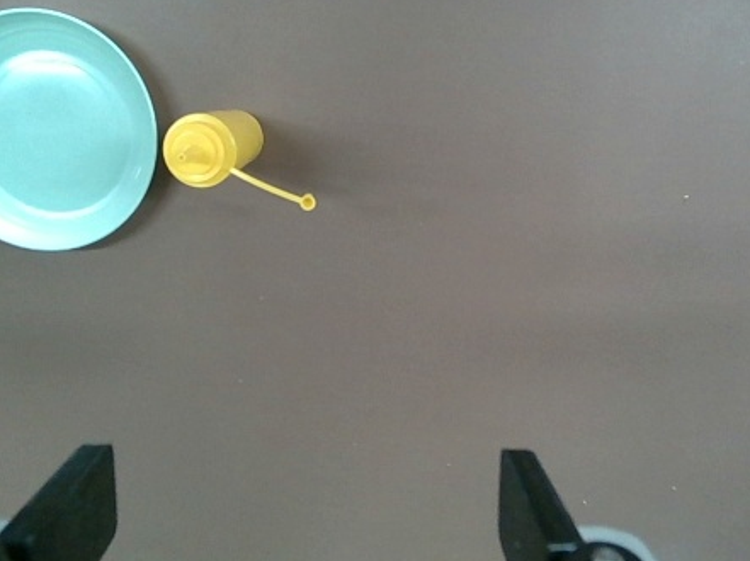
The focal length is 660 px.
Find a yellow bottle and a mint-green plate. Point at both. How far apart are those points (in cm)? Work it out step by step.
Yellow bottle: pixel (210, 145), depth ~ 41.1 cm
Mint-green plate: pixel (36, 118), depth ~ 55.6 cm
Gap across the image ~ 18.5 cm
Depth gap = 55.6 - 41.1 = 14.5 cm
Straight-line distance = sqrt(gap across the image**2 + depth gap**2) = sqrt(18.5**2 + 14.5**2) = 23.5 cm
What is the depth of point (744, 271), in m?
0.57
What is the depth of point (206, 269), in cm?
58.5
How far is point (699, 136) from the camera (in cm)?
55.0
